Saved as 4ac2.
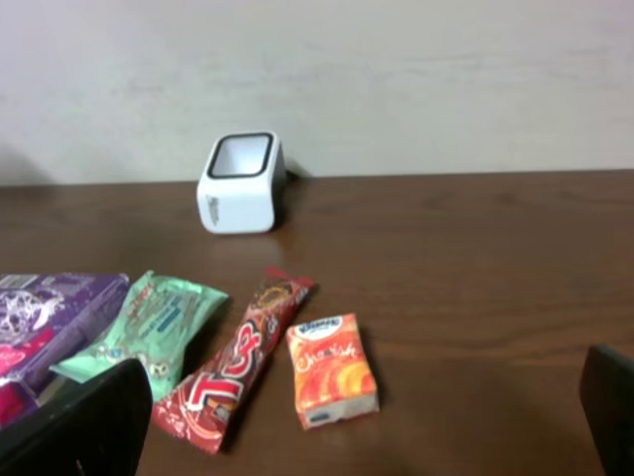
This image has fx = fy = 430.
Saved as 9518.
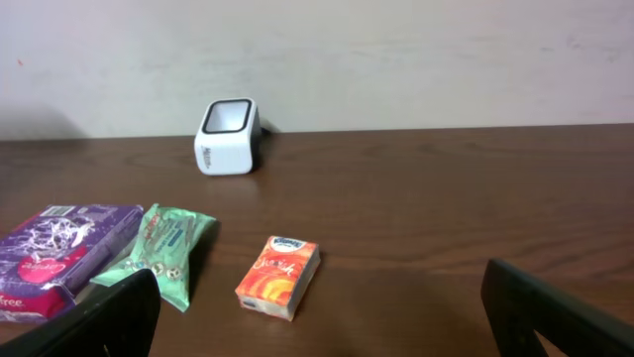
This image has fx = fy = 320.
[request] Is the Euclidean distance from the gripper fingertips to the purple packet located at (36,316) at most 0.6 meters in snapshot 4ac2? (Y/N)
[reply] Y.
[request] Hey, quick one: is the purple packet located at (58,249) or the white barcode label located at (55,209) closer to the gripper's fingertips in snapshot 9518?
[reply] The purple packet.
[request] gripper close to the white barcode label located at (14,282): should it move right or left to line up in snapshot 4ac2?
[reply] Left.
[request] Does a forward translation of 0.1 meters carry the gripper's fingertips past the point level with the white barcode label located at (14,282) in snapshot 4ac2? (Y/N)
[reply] N.
